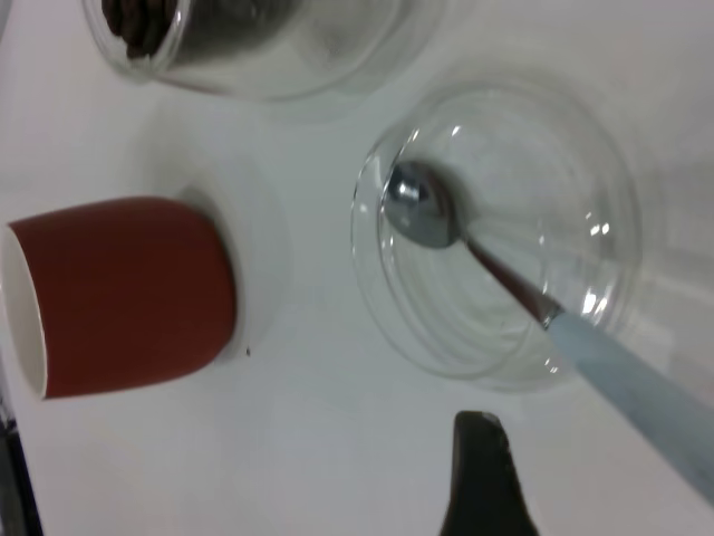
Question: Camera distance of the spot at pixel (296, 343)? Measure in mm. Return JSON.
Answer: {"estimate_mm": 294}

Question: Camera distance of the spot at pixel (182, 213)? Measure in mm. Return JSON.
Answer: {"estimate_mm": 324}

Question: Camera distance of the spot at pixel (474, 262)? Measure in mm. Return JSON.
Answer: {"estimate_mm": 203}

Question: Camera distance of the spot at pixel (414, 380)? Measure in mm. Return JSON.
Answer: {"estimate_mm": 235}

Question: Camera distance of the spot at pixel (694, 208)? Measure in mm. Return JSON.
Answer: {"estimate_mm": 151}

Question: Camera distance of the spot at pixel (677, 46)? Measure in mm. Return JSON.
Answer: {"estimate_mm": 149}

